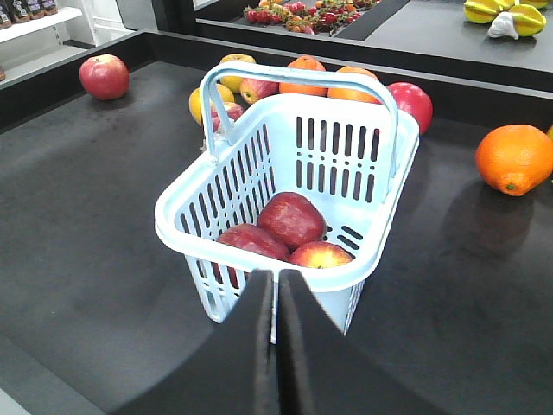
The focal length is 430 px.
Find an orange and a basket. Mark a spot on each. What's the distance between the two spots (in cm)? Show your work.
Orange: at (515, 153), depth: about 56.0 cm
Basket: at (340, 153), depth: about 54.7 cm
Difference across the image: about 22.8 cm
Depth difference = 56.0 - 54.7 = 1.3 cm
Total distance = sqrt(difference across the image^2 + depth difference^2) = sqrt(22.8^2 + 1.3^2) = 22.8 cm
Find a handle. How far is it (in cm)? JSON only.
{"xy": [329, 79], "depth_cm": 34.4}
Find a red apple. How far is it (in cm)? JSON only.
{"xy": [102, 73], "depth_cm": 87.0}
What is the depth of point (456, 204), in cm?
59.4
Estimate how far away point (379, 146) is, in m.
0.514
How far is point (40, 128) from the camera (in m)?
0.841
